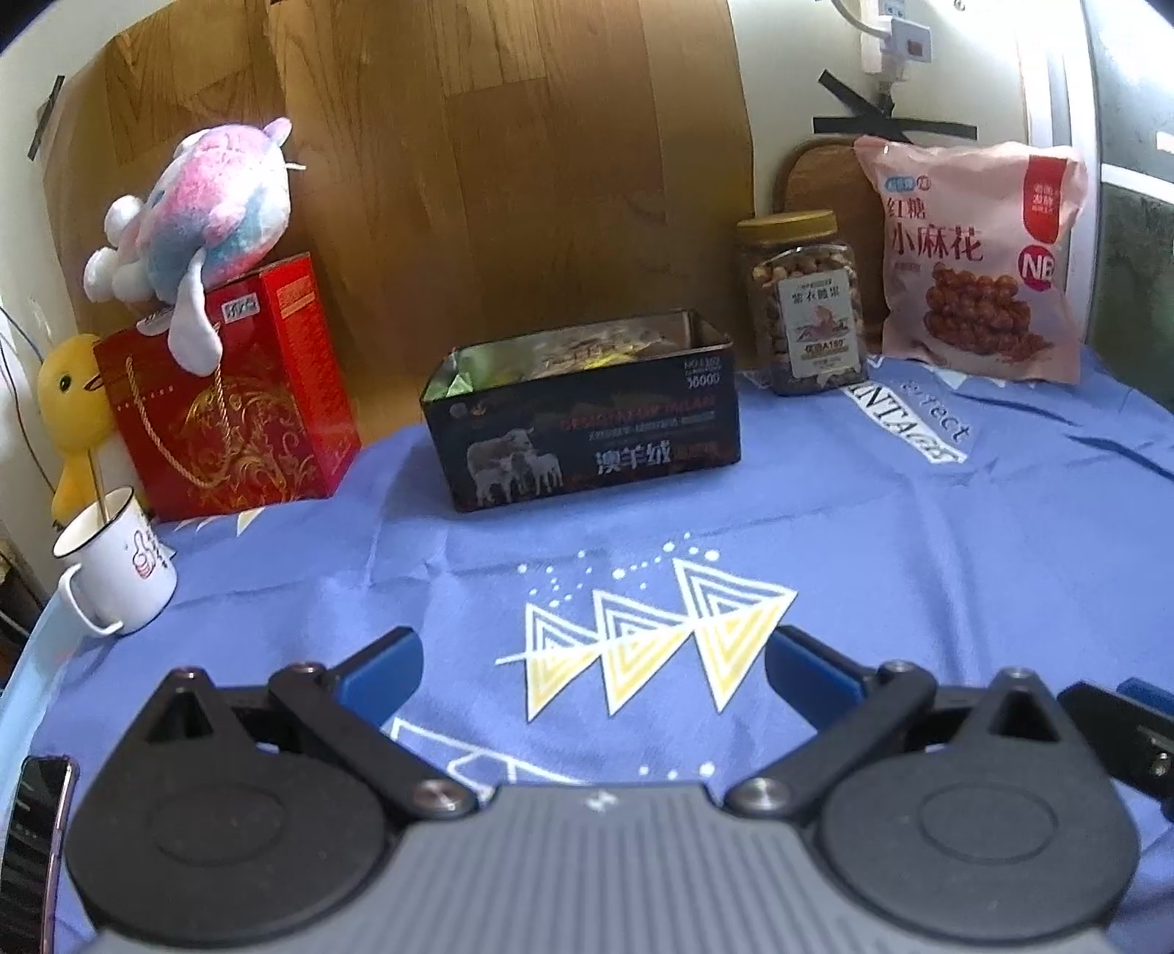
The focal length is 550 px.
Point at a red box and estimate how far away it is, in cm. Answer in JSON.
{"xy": [234, 396], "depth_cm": 35.7}
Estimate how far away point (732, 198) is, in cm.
44.0
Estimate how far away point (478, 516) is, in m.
0.352
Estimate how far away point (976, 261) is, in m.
0.361
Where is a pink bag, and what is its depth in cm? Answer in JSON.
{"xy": [976, 263], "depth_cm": 36.3}
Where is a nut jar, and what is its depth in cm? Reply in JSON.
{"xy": [803, 304], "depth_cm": 40.5}
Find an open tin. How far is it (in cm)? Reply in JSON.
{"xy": [587, 433], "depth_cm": 34.2}
